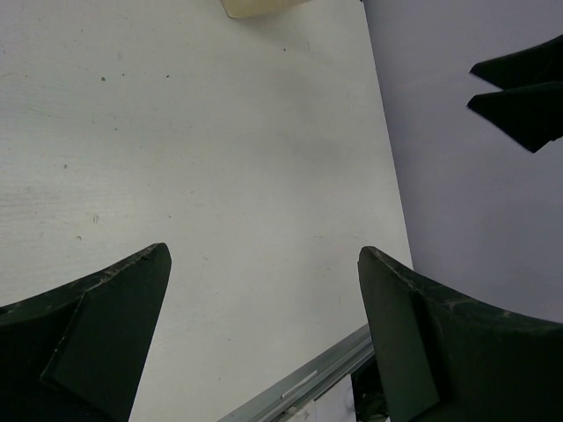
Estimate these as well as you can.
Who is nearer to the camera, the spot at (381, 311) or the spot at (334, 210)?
The spot at (381, 311) is closest.

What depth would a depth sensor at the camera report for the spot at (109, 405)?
9.9 cm, roughly.

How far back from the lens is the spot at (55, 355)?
It's 7.5 cm away.

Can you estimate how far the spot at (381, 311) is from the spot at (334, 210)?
That's roughly 43.2 cm.

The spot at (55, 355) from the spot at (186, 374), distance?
Straight line: 26.2 cm.

